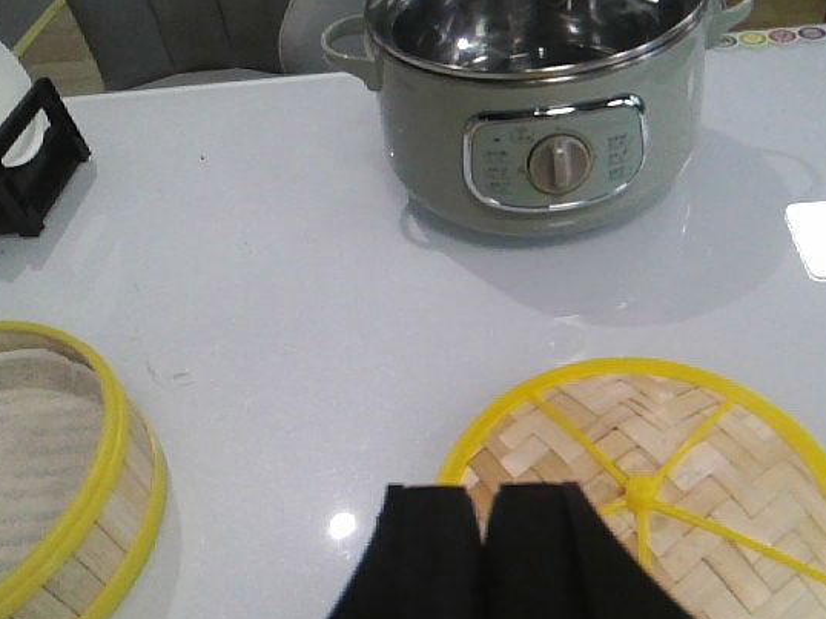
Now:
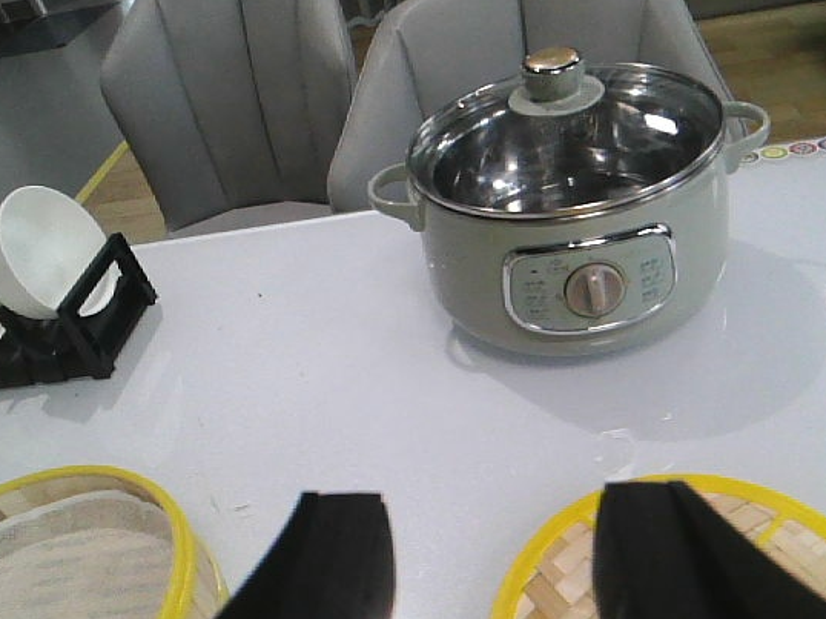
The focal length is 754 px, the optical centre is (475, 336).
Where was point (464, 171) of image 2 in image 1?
[427, 27]
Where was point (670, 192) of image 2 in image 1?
[644, 60]
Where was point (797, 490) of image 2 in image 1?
[746, 378]
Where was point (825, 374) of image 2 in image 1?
[784, 266]
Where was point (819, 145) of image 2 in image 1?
[799, 33]
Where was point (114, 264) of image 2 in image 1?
[41, 113]
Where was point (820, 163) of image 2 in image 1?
[799, 52]
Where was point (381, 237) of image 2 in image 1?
[335, 103]
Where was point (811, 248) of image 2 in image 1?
[782, 139]
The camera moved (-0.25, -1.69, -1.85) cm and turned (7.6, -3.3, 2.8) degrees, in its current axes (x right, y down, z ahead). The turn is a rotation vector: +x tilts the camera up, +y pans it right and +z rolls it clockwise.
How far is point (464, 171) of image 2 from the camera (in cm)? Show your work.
In image 1: (427, 27)
Lens distortion: small
Corrected for the turn = (427, 27) rotated by (-7.6, 3.3, -2.8) degrees = (460, 141)
Shift in y = 141 − 171 = -30 px
Pixels from centre = 141 − 336 = -195 px
Depth = (focal length × move down − pixels from centre × move ahead) ÷ shift = (754 × (-1.69) − (-195) × (-1.85)) ÷ (-30) = (-1274.26 − 360.75) ÷ (-30) = -1635.01 ÷ (-30) = 54.5 cm
